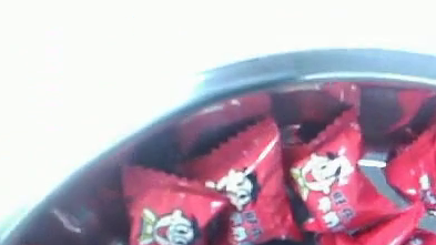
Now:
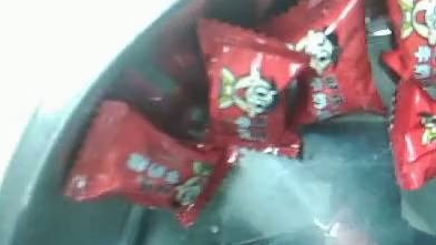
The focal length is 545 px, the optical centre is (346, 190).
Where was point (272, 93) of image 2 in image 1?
[193, 230]
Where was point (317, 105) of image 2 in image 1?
[237, 238]
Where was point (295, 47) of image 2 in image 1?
[216, 185]
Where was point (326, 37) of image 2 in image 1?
[246, 177]
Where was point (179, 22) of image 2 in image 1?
[101, 169]
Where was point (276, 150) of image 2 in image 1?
out of view
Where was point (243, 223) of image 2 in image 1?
out of view
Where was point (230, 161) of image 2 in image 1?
out of view
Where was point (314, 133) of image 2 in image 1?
out of view
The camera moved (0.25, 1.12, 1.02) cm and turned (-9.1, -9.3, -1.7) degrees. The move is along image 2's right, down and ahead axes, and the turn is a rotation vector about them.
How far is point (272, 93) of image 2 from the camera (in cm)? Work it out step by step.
Match in image 1: (193, 230)
Lens distortion: small
Without the rotation = (193, 230) rotated by (9.1, 9.3, 1.7) degrees = (285, 140)
Parallax in y = 140 − 93 = 47 px
Pixels from centre = 140 − 190 = -50 px
Depth = (focal length × move down − pixels from centre × move ahead) / parallax = (545 × 1.12 − (-50) × 1.02) / 47 = (610.4 − (-51)) / 47 = 661.4 / 47 = 14.1 cm
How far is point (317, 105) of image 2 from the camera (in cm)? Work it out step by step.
Match in image 1: (237, 238)
Lens distortion: small
Without the rotation = (237, 238) rotated by (9.1, 9.3, 1.7) degrees = (327, 149)
Parallax in y = 149 − 105 = 44 px
Pixels from centre = 149 − 190 = -41 px
Depth = (focal length × move down − pixels from centre × move ahead) / parallax = (545 × 1.12 − (-41) × 1.02) / 44 = (610.4 − (-41.82)) / 44 = 652.22 / 44 = 14.8 cm
